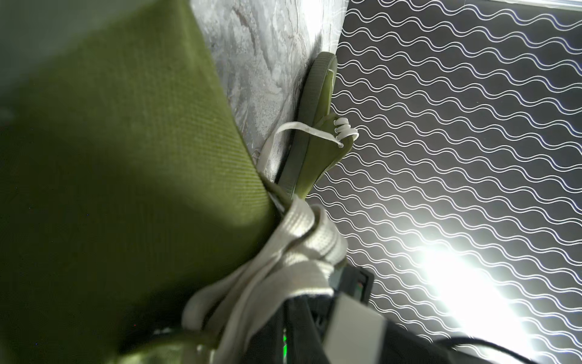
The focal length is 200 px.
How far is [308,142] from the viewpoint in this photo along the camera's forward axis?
1.004 feet

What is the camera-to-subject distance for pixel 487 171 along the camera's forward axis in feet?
1.836

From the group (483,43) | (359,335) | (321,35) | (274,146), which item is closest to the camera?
(359,335)

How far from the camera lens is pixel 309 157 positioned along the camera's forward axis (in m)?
0.302

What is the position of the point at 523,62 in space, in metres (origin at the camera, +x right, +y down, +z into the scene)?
(0.588, -0.256, 0.505)

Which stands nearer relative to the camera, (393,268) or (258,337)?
(258,337)

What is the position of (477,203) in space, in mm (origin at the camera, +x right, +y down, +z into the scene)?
(543, 83, 579)

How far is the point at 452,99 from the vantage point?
0.555 m

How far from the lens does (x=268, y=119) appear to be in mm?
219

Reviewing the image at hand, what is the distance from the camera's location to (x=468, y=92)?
1.785 feet

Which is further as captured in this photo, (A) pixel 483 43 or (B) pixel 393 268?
(B) pixel 393 268

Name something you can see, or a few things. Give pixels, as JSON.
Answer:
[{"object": "white laces", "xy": [283, 261]}]

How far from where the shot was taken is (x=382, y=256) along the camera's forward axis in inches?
26.71

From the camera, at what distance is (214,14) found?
0.344 feet

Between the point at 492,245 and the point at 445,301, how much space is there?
21.5cm

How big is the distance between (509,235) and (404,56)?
553mm

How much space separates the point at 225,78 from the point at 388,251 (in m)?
0.722

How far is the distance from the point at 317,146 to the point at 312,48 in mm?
142
